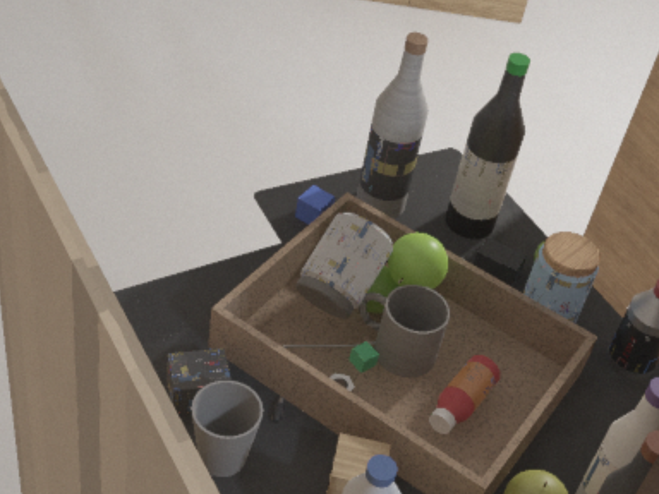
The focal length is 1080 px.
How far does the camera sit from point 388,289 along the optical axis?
144.4 cm

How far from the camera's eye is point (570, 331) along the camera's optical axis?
55.97 inches

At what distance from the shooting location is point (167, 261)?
2.451 m

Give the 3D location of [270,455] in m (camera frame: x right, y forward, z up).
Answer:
(-0.071, 1.305, -0.250)

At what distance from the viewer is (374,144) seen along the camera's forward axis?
1.544m

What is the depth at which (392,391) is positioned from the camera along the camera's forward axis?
1.394m

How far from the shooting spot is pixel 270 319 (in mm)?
1453

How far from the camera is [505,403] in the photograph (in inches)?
55.34

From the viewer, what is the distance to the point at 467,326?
1.492 m

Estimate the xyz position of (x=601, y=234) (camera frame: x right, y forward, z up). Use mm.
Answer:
(493, 1972, 24)

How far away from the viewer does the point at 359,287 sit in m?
1.372
